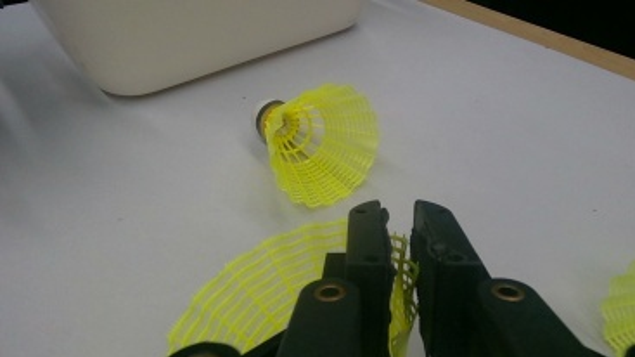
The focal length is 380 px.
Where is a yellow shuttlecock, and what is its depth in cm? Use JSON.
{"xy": [317, 129], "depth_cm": 23.5}
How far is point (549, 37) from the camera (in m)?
0.42
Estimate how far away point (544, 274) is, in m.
0.18
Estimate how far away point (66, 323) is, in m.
0.16
